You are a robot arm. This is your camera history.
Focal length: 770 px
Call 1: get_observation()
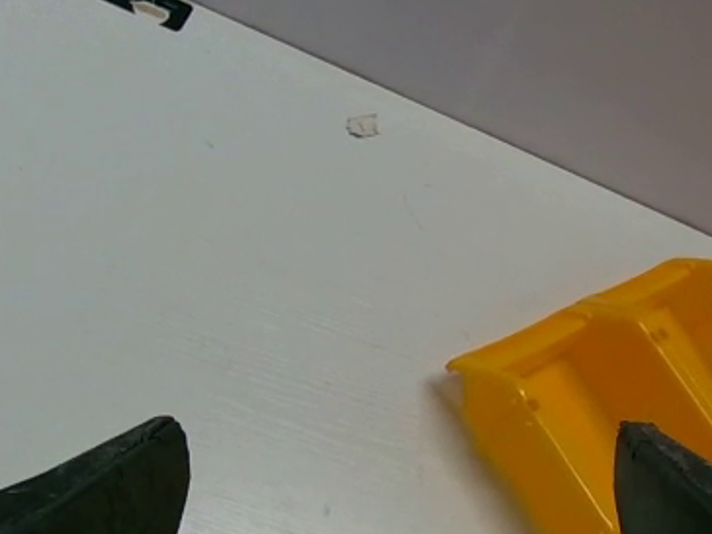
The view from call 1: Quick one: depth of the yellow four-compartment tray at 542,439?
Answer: 16.8 inches
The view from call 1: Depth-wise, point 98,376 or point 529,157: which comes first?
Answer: point 98,376
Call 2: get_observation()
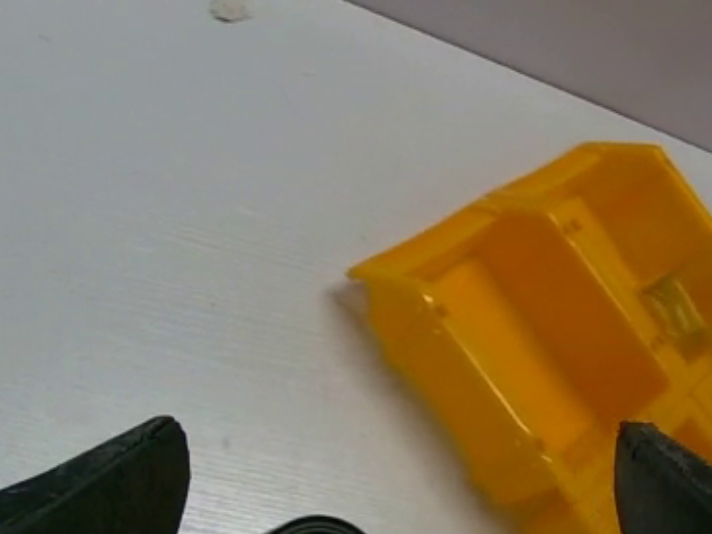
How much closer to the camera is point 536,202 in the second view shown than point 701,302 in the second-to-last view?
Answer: 3.8 inches
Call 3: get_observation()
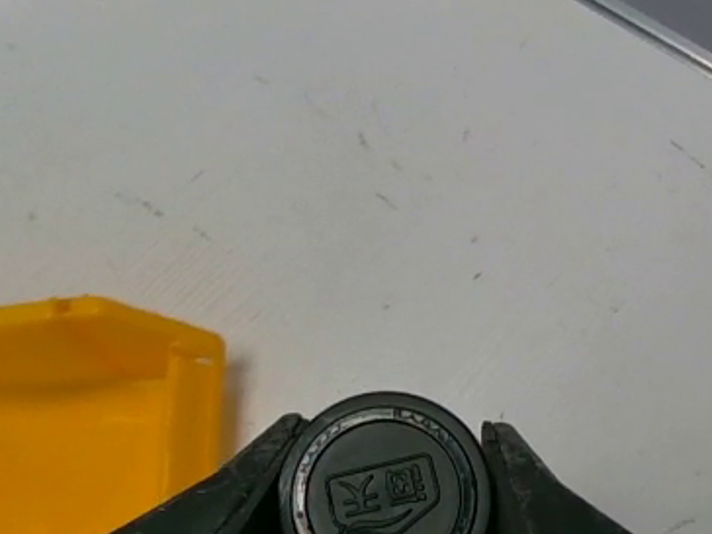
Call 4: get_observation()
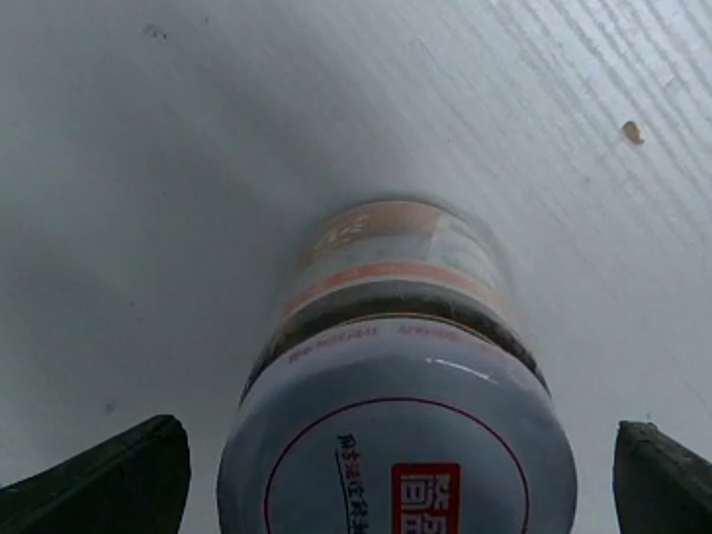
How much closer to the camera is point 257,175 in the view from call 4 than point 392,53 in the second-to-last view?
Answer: 11.0 inches
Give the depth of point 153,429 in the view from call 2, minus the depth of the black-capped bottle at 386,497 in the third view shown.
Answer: 1.1 inches
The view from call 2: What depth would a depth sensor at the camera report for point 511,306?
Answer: 20.4 inches
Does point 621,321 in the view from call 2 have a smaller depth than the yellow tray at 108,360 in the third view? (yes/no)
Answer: no
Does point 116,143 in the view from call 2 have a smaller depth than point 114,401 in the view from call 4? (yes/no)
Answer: no
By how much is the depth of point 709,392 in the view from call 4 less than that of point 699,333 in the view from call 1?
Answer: 14.4 inches
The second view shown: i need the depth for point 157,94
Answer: 19.8 inches
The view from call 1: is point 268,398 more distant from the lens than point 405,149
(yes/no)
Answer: no
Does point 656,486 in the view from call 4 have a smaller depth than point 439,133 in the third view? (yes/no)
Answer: yes
